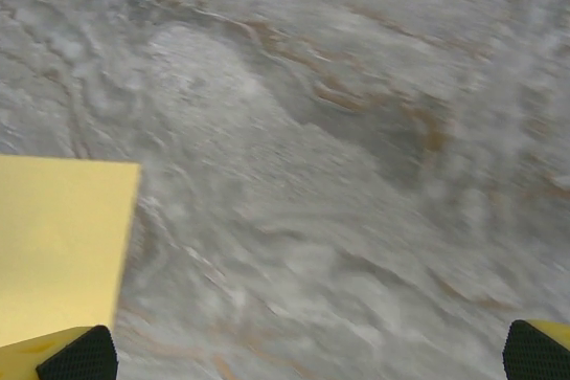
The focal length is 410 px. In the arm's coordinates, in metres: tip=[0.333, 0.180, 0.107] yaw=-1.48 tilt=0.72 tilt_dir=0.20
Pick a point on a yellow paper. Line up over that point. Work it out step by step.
Yellow paper: at (49, 219)
Where the gripper would land: (331, 324)
Error right in the image: about -0.141 m
Error up in the image: about 0.053 m
Image right, in the arm's axes = (cos(yaw), sin(yaw)) = (cos(-1.48), sin(-1.48)) = (0.091, -0.996)
Image up, in the arm's axes = (-sin(yaw), cos(yaw)) = (0.996, 0.091)
Move = error right * image right + error up * image up = -0.141 * (0.091, -0.996) + 0.053 * (0.996, 0.091) = (0.040, 0.145) m
Target = tip + move = (0.333, 0.180) + (0.040, 0.145) = (0.373, 0.325) m
Length of the move = sqrt(0.040^2 + 0.145^2) = 0.150 m
Lined up before the move (within 0.02 m)? 0.150 >= 0.02, so no
